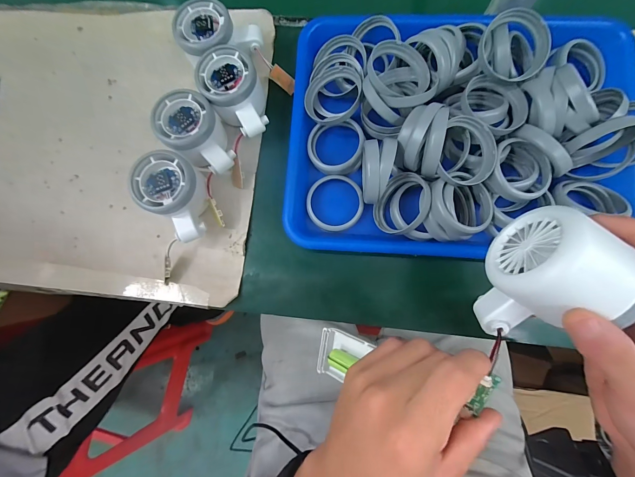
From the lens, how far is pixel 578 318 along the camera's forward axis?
14.0 cm

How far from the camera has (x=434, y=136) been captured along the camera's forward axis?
9.00 inches

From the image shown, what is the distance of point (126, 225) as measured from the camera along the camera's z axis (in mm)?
303

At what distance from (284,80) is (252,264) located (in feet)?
0.651

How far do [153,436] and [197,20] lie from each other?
0.929 metres

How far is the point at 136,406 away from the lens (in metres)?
0.947

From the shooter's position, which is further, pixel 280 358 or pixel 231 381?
pixel 231 381

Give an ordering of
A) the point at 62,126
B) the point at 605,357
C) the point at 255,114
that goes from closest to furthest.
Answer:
the point at 605,357, the point at 255,114, the point at 62,126

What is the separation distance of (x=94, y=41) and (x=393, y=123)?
0.370 metres

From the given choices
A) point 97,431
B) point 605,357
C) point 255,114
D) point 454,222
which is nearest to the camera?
point 605,357

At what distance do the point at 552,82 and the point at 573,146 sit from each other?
58 millimetres

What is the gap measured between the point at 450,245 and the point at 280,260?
0.166m

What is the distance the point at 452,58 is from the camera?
25.9 centimetres

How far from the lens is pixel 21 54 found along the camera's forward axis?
1.107ft

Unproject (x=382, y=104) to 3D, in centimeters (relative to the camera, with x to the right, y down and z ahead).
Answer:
(5.9, -12.1, 25.6)

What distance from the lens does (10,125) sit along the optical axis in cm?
32.5

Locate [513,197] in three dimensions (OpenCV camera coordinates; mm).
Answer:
(175, -37, 254)

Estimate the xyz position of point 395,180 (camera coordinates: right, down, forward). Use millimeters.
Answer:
(76, -57, 278)

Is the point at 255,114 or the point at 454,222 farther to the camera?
the point at 255,114

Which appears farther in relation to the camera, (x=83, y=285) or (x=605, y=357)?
(x=83, y=285)

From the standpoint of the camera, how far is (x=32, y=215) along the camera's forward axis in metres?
0.303

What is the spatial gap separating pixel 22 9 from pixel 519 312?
612 mm

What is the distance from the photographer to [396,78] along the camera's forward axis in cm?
28.4
